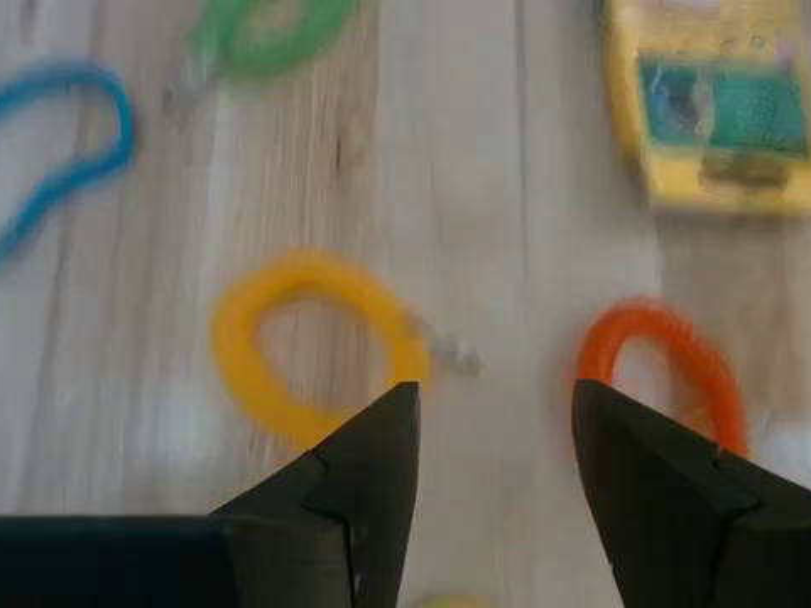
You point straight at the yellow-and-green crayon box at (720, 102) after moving 74 millimeters right and 58 millimeters up.
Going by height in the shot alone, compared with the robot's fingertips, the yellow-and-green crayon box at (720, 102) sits higher.
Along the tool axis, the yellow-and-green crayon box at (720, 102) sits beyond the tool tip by 88 millimeters.
